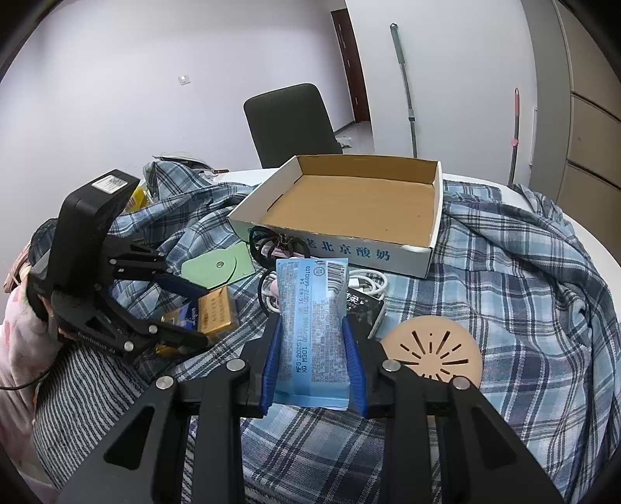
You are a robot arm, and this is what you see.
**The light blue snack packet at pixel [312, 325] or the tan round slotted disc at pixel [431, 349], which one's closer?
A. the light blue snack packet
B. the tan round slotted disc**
A

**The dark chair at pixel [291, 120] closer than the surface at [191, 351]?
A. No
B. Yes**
A

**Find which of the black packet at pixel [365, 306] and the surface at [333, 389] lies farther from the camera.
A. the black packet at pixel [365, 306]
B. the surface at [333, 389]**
A

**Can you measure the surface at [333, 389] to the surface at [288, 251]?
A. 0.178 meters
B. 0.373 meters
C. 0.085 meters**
A

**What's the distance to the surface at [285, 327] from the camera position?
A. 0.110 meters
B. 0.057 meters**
A

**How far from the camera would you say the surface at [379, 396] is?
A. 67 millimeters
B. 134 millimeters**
A

